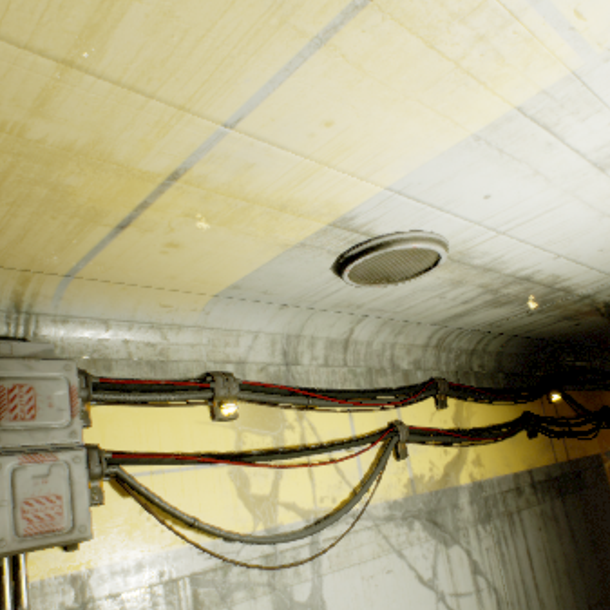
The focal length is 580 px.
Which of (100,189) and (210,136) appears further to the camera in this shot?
(100,189)

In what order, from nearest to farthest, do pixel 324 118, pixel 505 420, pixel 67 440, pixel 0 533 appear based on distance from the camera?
pixel 324 118 < pixel 0 533 < pixel 67 440 < pixel 505 420

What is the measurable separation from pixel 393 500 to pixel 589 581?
4.29 meters

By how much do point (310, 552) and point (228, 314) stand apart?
211 centimetres

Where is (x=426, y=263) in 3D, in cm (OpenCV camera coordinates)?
(93, -30, 434)

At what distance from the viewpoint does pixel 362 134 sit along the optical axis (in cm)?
280

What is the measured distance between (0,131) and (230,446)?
2.84 metres

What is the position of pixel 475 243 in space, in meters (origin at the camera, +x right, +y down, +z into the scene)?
(1.28, -0.44, 4.27)

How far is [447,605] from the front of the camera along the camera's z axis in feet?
18.3

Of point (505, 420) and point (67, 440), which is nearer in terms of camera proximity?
point (67, 440)

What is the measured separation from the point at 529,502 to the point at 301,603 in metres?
4.10

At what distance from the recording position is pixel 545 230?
4235 mm

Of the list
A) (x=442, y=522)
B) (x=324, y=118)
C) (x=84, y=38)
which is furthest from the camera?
(x=442, y=522)

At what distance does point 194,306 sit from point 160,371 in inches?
21.8

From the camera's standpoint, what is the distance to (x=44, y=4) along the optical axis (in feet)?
6.41

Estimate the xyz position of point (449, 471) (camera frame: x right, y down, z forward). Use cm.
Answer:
(167, 192, 633)

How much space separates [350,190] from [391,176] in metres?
0.24

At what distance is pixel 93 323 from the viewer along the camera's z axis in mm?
4144

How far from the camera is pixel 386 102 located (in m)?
2.59

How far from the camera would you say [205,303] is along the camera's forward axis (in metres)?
4.55

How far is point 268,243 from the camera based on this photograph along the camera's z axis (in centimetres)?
377

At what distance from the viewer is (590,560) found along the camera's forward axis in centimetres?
785

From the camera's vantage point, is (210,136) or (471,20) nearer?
(471,20)
